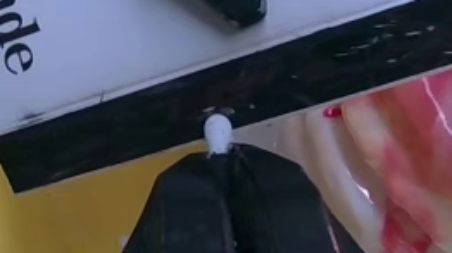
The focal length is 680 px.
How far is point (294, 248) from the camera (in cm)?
7.2
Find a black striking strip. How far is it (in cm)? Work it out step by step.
Position in the image: (439, 30)
Edges: (235, 59), (256, 123)
Apparent span = sqrt((256 - 235)**2 + (123 - 59)**2) = 67 px
Real span ~ 1.0 cm
Depth = focal length * real span / apparent span = 680 * 1.0 / 67 = 10.1 cm
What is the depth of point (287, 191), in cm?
8.8
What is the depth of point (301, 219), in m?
0.080
